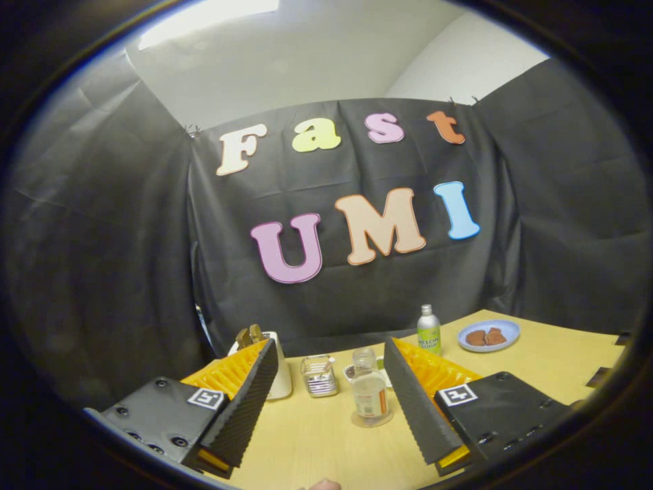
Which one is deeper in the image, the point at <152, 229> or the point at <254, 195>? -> Between the point at <254, 195> and the point at <152, 229>, the more distant from the lens is the point at <254, 195>.
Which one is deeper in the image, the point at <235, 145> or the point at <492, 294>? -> Between the point at <492, 294> and the point at <235, 145>, the more distant from the lens is the point at <235, 145>.
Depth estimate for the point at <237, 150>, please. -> Looking through the camera, the point at <237, 150> is about 37.6 inches away.
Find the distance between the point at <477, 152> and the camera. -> Seen from the camera, the point at <477, 152> lies at a depth of 36.5 inches.
